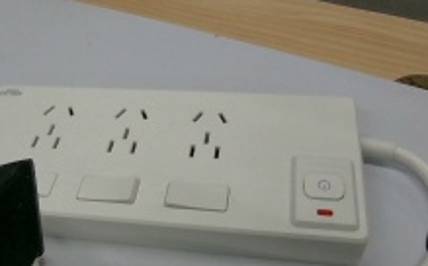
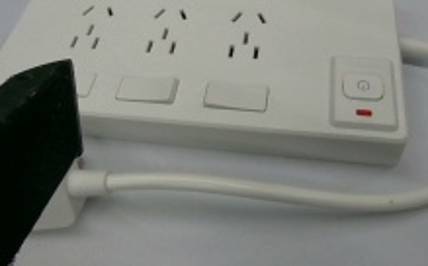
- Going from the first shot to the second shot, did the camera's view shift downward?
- yes
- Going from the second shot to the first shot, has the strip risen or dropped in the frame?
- dropped
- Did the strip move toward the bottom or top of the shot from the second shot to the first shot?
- bottom
